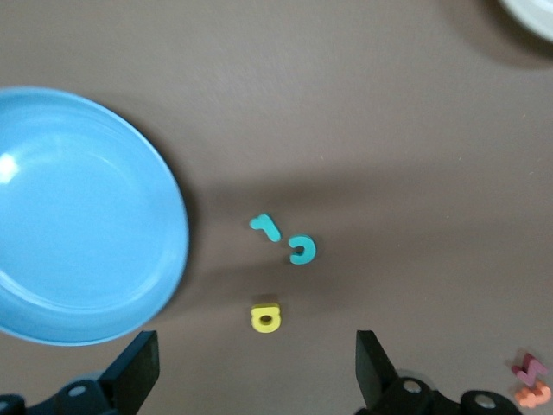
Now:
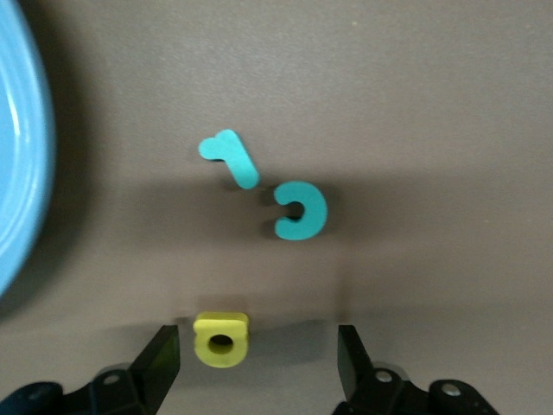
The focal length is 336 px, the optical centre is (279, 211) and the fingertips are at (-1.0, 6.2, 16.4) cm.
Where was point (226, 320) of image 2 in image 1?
[268, 307]
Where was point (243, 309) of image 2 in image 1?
[276, 301]
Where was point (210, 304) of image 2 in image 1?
[259, 299]
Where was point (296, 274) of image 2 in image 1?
[303, 280]
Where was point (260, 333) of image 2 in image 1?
[286, 312]
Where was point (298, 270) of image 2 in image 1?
[303, 278]
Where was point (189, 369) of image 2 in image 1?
[248, 336]
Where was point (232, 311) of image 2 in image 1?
[270, 302]
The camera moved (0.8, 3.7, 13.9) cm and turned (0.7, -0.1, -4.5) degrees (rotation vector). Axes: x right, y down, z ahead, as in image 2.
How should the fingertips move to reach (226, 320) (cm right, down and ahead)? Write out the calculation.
In image 1: (268, 307)
Lens distortion: small
Corrected for the turn = (268, 307) rotated by (-0.7, 0.1, 4.5) degrees = (261, 310)
Shift in x = 261 - 226 = 35 px
Pixels from centre = 261 - 279 = -18 px
Depth = (focal length * move right - pixels from centre * move ahead) / shift = (336 * 0.8 - (-18) * 13.9) / 35 = (268.8 - (-250.2)) / 35 = 519 / 35 = 14.8 cm
Right of the camera = (x - centre x) * depth / focal length = (226 - 279) * 14.8 / 336 = -2.3 cm
Down from the camera = (y - centre y) * depth / focal length = (320 - 211) * 14.8 / 336 = 4.8 cm
From the fingertips = (right, down, depth) - fingertips = (-2.3, 4.8, 14.8) - (-1.0, 6.2, 16.4) = (-1.3, -1.4, -1.6) cm
Would the fingertips close on that exact spot? maybe
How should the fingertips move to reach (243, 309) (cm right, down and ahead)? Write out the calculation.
In image 1: (276, 301)
Lens distortion: small
Corrected for the turn = (276, 301) rotated by (-0.7, 0.1, 4.5) degrees = (269, 305)
Shift in x = 269 - 243 = 26 px
Pixels from centre = 269 - 279 = -10 px
Depth = (focal length * move right - pixels from centre * move ahead) / shift = (336 * 0.8 - (-10) * 13.9) / 26 = (268.8 - (-139)) / 26 = 407.8 / 26 = 15.7 cm
Right of the camera = (x - centre x) * depth / focal length = (243 - 279) * 15.7 / 336 = -1.7 cm
Down from the camera = (y - centre y) * depth / focal length = (309 - 211) * 15.7 / 336 = 4.6 cm
From the fingertips = (right, down, depth) - fingertips = (-1.7, 4.6, 15.7) - (-1.0, 6.2, 16.4) = (-0.7, -1.6, -0.7) cm
Would the fingertips close on that exact spot? maybe
